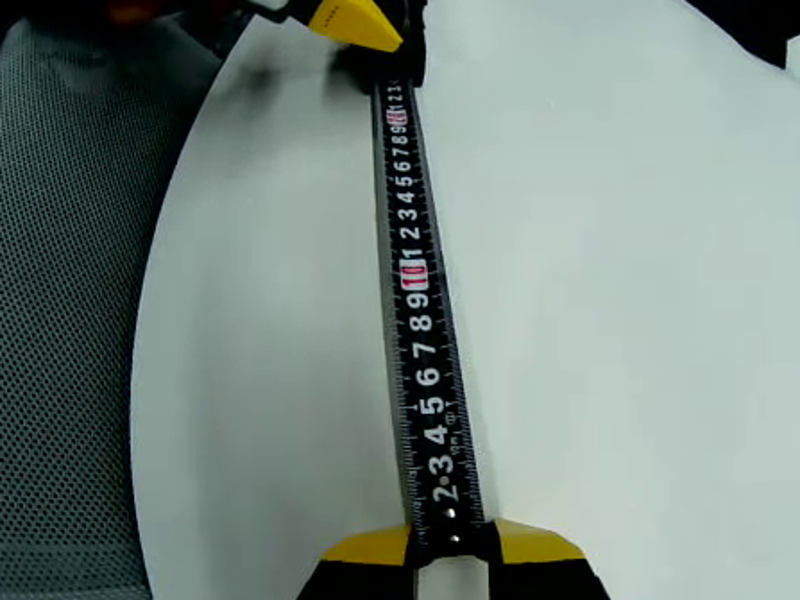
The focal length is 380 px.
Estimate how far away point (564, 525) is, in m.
0.123
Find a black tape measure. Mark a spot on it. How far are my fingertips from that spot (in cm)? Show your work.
Where the fingertips would meet: at (454, 520), depth ≈ 12.5 cm
Black tape measure: at (434, 430), depth ≈ 12.2 cm
Forward = object depth − fingertip depth = 12.2 − 12.5 = -0.3 cm
Right of the fingertips ≈ -0.7 cm
Down from the fingertips ≈ -3.4 cm
Distance = √(forward² + right² + down²) = √((-0.3)² + (-0.7)² + (-3.4)²) = 3.5 cm
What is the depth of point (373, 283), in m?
0.154
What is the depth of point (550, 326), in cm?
14.5
